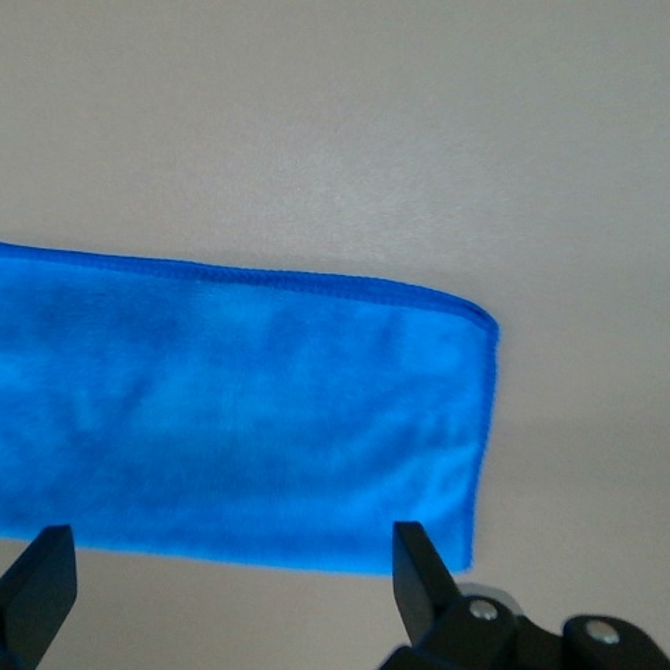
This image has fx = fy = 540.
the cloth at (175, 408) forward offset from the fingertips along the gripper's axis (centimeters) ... 10.8
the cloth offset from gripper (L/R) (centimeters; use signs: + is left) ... +3.5
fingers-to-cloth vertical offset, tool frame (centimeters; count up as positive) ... +1.2
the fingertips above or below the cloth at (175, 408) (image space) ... below
